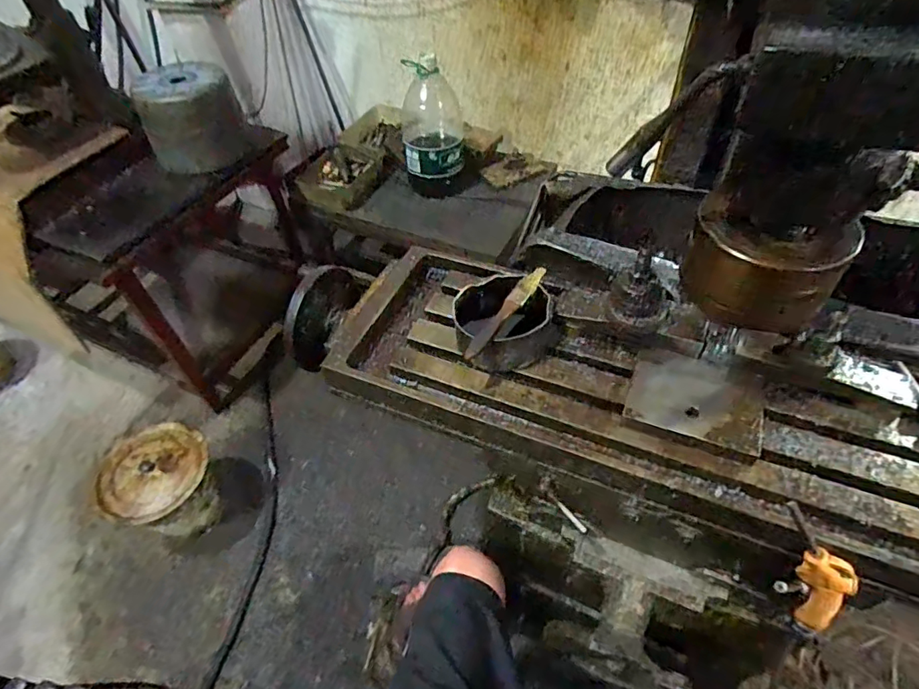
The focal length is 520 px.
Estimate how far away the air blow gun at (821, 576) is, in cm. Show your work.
Edges: (785, 504), (859, 587)
Actual size parallel to the image plane ≈ 10.5 cm
Size in the image = √((859 − 785)² + (587 − 504)²) = 111 px
Depth = focal length × actual size ÷ size in the image = 520 × 10.5 ÷ 111 = 49.2 cm
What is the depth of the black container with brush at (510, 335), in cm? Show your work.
Edges: (454, 328), (557, 329)
Actual size parallel to the image plane ≈ 11.9 cm
Size in the image = √((557 − 454)² + (329 − 328)²) = 103 px
Depth = focal length × actual size ÷ size in the image = 520 × 11.9 ÷ 103 = 60.1 cm
